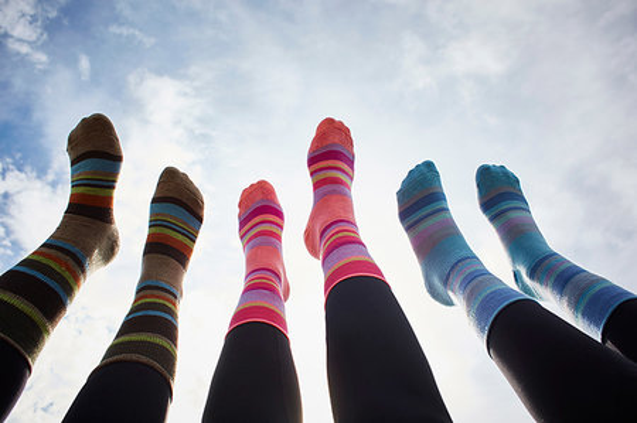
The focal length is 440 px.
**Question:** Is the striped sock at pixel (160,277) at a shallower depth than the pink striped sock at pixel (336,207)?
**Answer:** yes

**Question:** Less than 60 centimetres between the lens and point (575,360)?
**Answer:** yes

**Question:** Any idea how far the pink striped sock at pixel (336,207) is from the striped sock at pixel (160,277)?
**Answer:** 306 millimetres

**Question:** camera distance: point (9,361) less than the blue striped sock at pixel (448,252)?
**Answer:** yes

